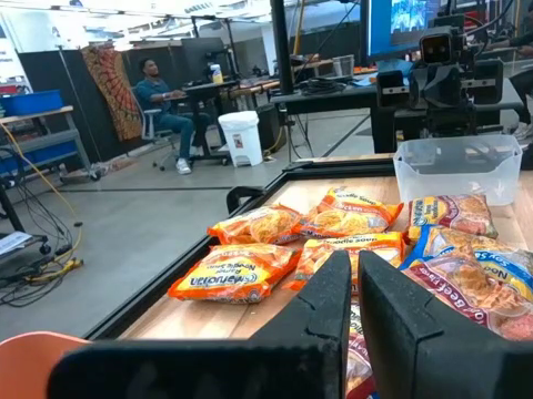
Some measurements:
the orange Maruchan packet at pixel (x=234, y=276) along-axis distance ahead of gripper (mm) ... 268
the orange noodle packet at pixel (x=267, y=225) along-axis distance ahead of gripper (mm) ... 394
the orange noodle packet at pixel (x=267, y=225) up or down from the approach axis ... down
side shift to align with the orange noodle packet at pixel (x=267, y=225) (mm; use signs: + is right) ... -91
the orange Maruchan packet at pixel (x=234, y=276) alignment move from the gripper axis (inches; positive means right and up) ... [-4.4, -6.6]
